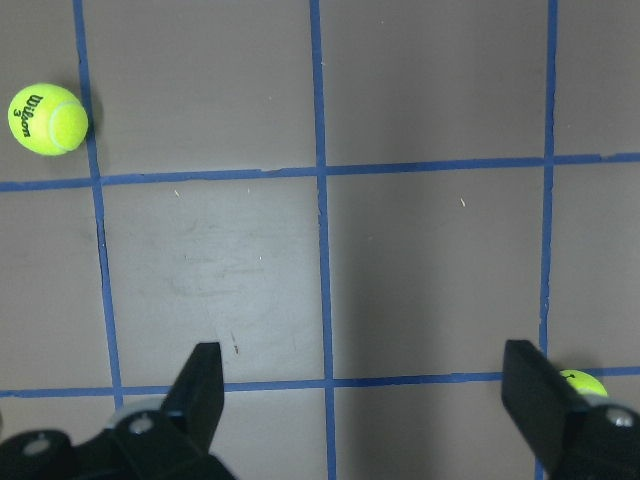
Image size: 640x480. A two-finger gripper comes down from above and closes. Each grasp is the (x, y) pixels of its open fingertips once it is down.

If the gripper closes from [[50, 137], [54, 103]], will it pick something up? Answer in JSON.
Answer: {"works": false, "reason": "too_narrow"}

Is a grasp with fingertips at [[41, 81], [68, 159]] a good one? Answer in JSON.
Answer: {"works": true}

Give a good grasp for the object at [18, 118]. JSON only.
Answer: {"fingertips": [[47, 164], [57, 74]]}

